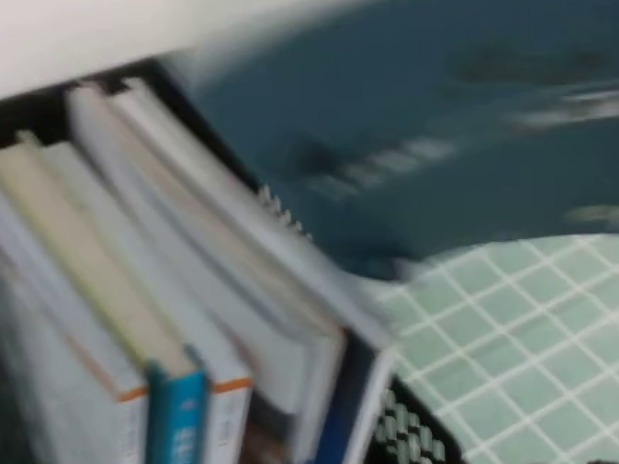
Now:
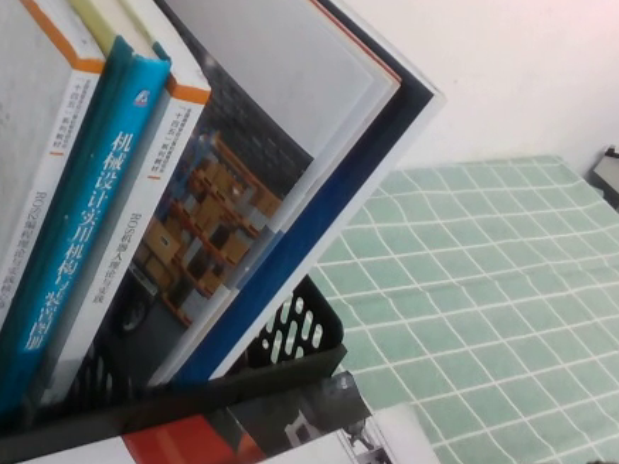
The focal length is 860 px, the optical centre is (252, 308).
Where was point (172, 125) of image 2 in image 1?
[224, 408]
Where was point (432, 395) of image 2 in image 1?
[580, 442]
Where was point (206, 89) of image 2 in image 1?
[245, 377]
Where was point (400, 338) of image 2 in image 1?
[534, 383]
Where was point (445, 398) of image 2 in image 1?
[595, 441]
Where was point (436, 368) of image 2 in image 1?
[579, 408]
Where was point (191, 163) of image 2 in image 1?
hidden
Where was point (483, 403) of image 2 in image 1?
out of view
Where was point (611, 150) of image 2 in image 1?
out of view
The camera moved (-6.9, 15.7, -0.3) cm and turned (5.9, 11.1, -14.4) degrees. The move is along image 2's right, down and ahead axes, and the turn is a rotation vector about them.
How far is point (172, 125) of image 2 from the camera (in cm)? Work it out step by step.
In image 1: (224, 408)
Lens distortion: small
With the camera's turn undone = (224, 408) rotated by (-5.9, -11.1, 14.4) degrees = (17, 471)
Parallax in y = 471 - 125 = 346 px
Pixels from centre = 471 - 308 = 163 px
Depth = (focal length * move down - pixels from centre * move ahead) / parallax = (860 * 15.7 - 163 * (-0.3)) / 346 = (13502 - (-48.9)) / 346 = 13550.9 / 346 = 39.2 cm
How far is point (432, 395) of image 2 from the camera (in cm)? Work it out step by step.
In image 1: (580, 442)
Lens distortion: small
With the camera's turn undone = (580, 442) rotated by (-5.9, -11.1, 14.4) degrees = (355, 581)
Parallax in y = 581 - 395 = 186 px
Pixels from centre = 581 - 308 = 273 px
Depth = (focal length * move down - pixels from centre * move ahead) / parallax = (860 * 15.7 - 273 * (-0.3)) / 186 = (13502 - (-81.9)) / 186 = 13583.9 / 186 = 73.0 cm
